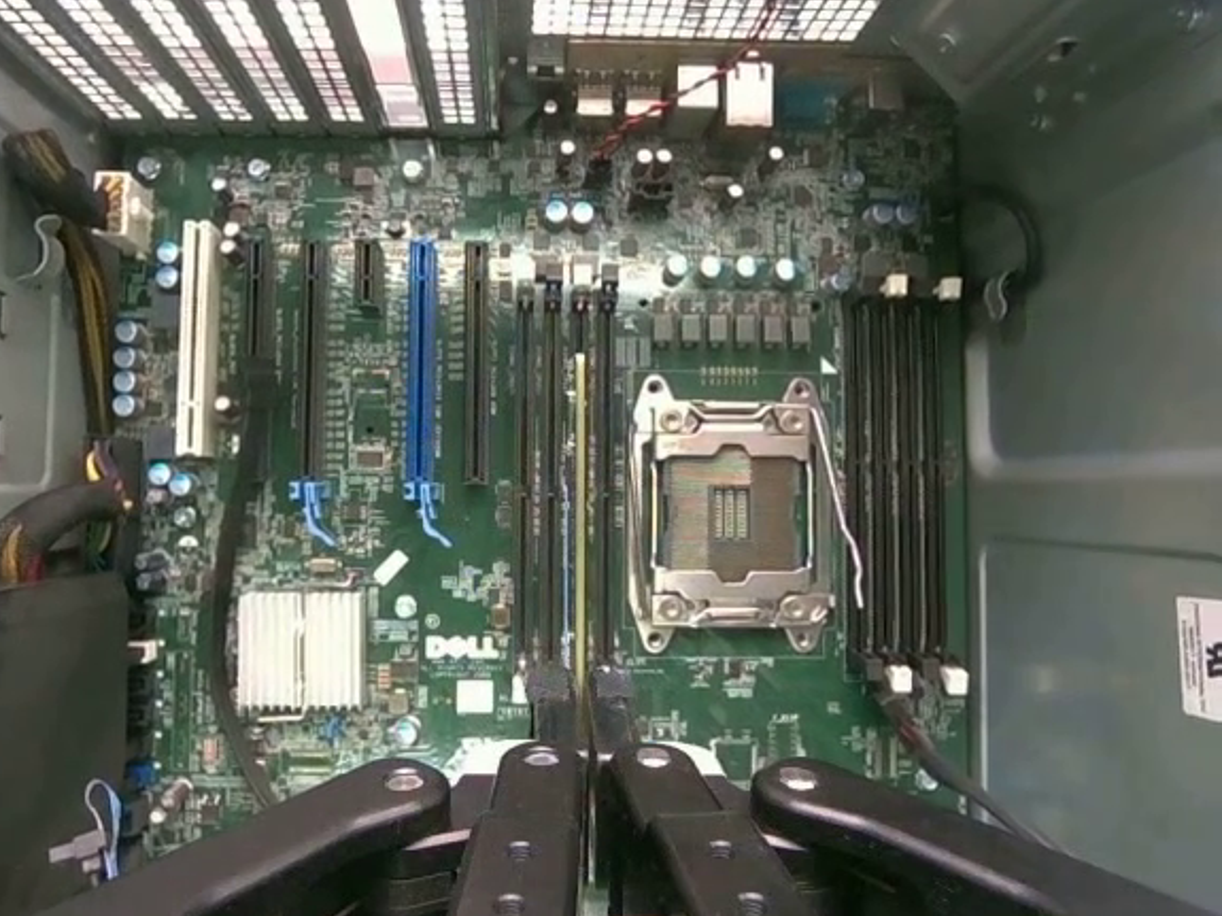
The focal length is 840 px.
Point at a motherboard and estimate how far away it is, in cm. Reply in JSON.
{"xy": [600, 402], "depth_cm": 31.5}
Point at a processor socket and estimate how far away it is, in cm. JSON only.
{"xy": [727, 530], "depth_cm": 31.2}
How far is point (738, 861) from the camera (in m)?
0.083
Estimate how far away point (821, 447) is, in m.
0.313
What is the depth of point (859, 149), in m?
0.326
